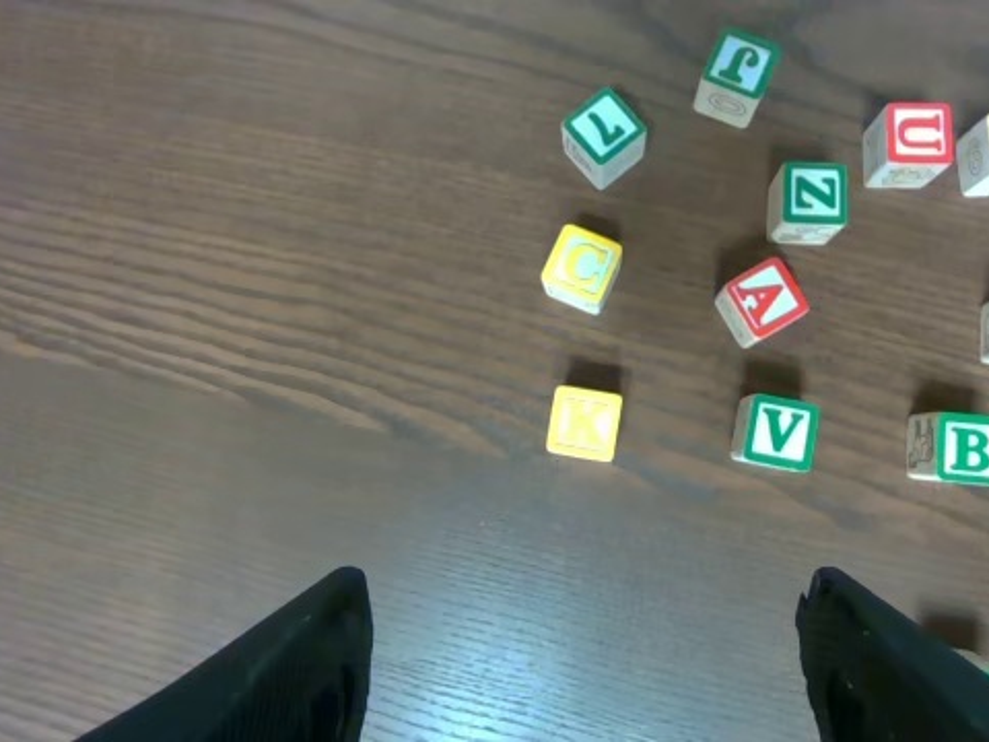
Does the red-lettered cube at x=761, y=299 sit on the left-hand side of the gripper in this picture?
nope
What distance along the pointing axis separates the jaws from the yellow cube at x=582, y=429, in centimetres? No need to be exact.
19 cm
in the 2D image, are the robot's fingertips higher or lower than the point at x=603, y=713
higher
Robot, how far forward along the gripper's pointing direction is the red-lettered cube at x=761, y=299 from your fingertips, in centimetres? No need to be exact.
22 cm
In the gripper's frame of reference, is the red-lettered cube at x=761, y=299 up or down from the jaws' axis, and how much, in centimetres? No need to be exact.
3 cm down
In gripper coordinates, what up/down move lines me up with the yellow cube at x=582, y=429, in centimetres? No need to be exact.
8 cm down
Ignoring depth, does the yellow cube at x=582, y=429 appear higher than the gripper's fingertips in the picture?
yep
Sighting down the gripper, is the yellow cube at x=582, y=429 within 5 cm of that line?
nope
